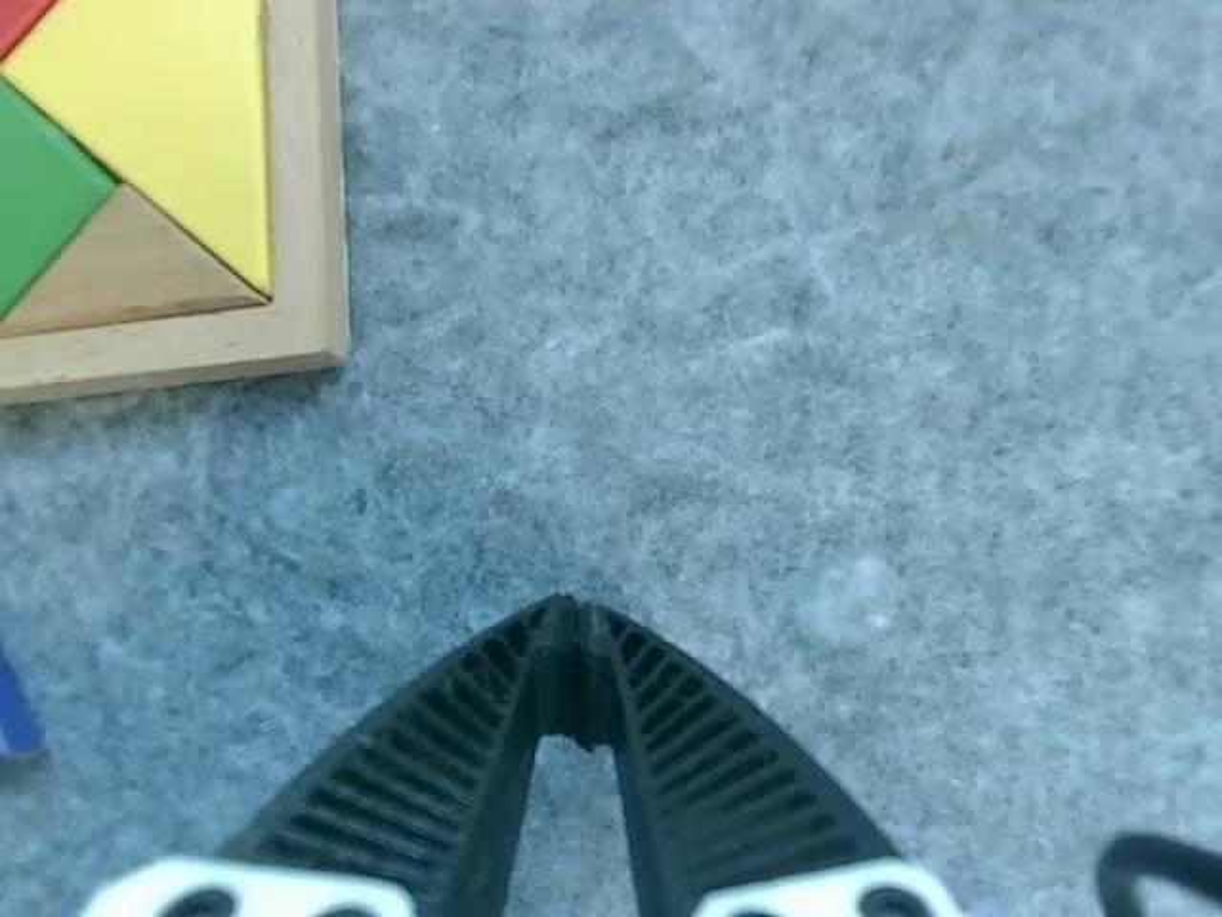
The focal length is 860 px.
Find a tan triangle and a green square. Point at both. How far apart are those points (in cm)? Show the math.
Tan triangle: pixel (134, 268), depth ≈ 14.5 cm
Green square: pixel (52, 186), depth ≈ 14.7 cm
Difference in the image plane ≈ 2.2 cm
Depth difference = 14.7 − 14.5 = 0.2 cm
Total distance = √(difference in the image plane² + depth difference²) = √(2.2² + 0.2²) = 2.2 cm
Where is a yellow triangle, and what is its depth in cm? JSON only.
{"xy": [155, 81], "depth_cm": 14.9}
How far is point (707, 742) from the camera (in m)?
0.096
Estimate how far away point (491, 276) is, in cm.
14.8
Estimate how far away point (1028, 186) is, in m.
0.141
